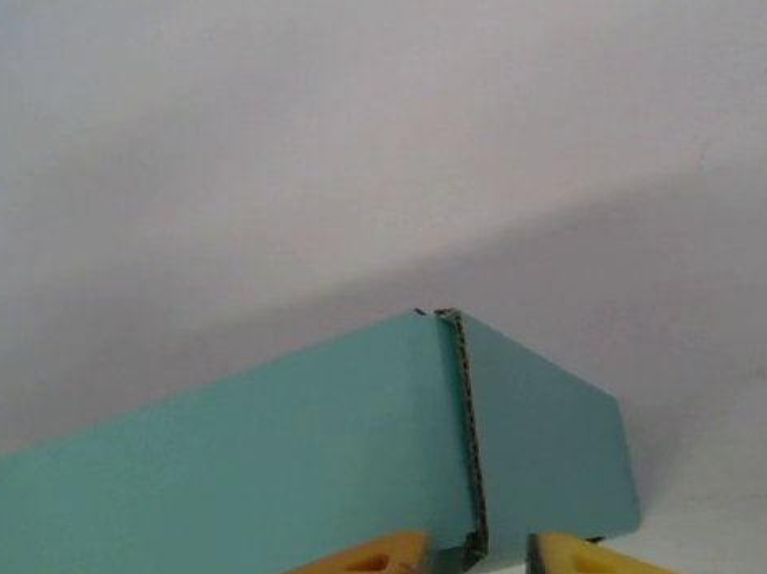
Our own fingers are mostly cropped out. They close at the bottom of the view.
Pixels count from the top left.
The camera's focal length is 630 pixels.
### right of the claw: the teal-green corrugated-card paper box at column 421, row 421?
No.

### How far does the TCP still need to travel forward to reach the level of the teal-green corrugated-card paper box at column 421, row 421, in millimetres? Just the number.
21

